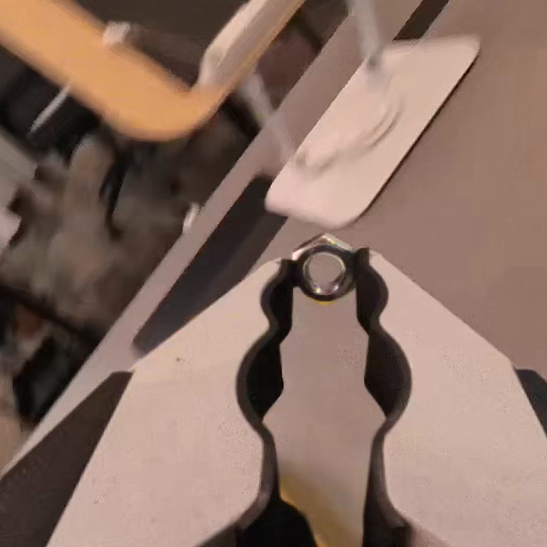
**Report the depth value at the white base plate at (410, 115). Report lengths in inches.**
21.5 in

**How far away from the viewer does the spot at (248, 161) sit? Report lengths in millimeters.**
735 mm

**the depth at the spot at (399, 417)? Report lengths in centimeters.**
8.3 cm

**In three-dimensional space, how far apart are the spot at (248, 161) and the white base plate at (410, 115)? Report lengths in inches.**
9.9 in

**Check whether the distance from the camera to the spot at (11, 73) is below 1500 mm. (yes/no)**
no

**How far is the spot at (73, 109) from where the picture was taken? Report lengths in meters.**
2.573 m

